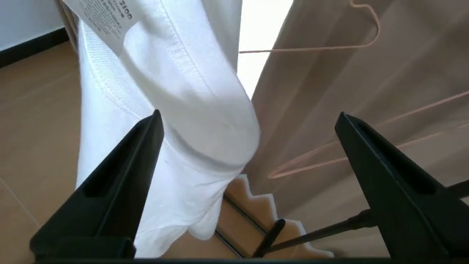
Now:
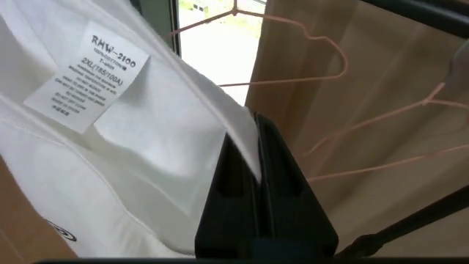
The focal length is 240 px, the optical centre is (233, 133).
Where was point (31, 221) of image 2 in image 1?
[27, 173]
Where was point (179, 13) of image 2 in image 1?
out of view
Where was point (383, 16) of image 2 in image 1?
out of view
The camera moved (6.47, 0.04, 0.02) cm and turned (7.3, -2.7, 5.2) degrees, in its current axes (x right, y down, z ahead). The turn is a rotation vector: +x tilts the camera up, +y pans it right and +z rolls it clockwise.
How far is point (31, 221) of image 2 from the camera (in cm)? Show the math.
Same point in image 1: (27, 173)
Lens distortion: small
Corrected for the turn = (27, 173) rotated by (-7.3, 2.7, -5.2) degrees = (45, 221)
Disparity in x = 45 - 31 = 14 px
Pixels from centre = 45 - 233 = -188 px
Depth = (focal length * move right - pixels from centre * move ahead) / disparity = (240 * 6.47 - (-188) * 0.02) / 14 = (1552.8 - (-3.76)) / 14 = 1556.56 / 14 = 111.2 cm
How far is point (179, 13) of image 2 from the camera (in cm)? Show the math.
Same point in image 1: out of view, so can't triangulate
Depth ~ 107.0 cm
